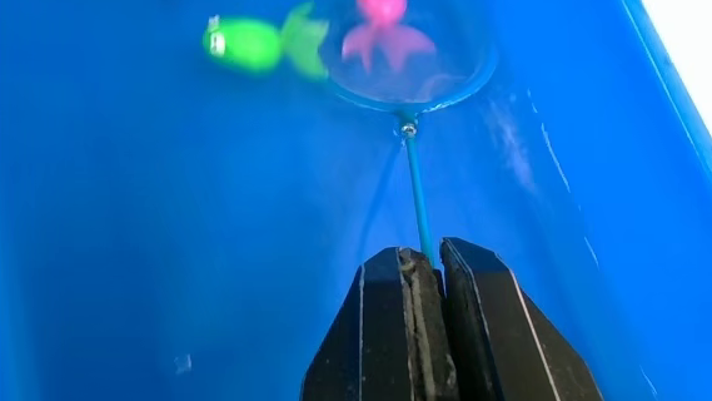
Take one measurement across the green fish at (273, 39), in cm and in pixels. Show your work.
Actual span ~ 3.9 cm
Edge pixels: (204, 38), (322, 41)
Span in the image = sqrt((322 - 204)**2 + (41 - 38)**2) = 118 px
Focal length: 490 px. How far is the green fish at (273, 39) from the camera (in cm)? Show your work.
Depth = focal length * actual span / span in the image = 490 * 3.9 / 118 = 16.2 cm
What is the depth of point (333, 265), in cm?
15.2
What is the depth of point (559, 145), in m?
0.170
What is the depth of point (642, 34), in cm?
14.0
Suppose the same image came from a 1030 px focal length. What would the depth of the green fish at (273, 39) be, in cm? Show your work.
Depth = focal length * actual span / span in the image = 1030 * 3.9 / 118 = 34.0 cm
